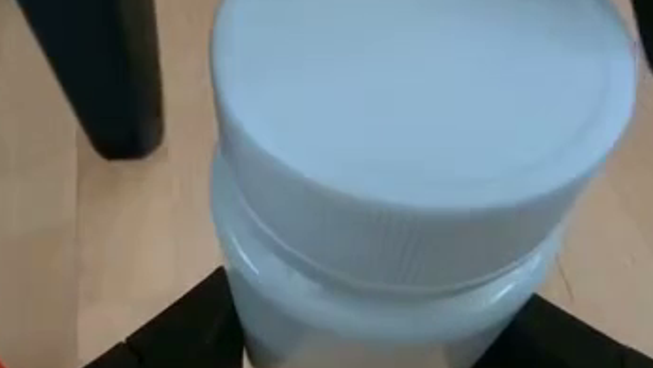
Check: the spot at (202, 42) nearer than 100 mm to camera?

No.

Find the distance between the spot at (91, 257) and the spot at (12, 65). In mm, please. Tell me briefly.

Approximately 148 mm.

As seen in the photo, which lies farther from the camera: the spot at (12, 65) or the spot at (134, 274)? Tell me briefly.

The spot at (12, 65).

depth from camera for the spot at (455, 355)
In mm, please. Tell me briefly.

About 74 mm from the camera.

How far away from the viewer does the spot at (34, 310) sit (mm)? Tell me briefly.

Approximately 257 mm.

